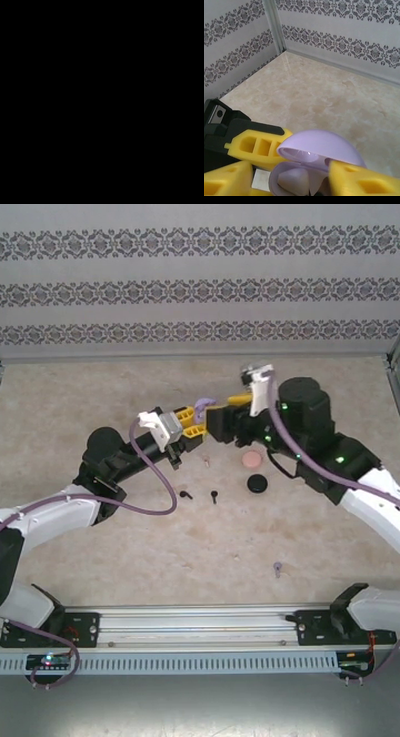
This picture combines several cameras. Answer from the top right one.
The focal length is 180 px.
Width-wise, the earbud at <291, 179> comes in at 1.6 cm.
